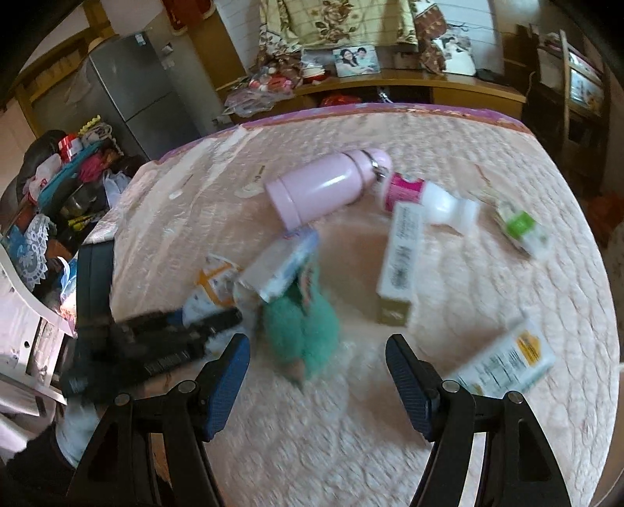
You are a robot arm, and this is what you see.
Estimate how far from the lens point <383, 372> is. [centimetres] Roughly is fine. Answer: The camera is 17cm from point <383, 372>.
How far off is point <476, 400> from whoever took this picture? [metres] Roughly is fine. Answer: That's 0.06m.
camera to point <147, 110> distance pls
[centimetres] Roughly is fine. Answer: Depth: 102cm.
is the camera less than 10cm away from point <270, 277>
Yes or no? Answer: no
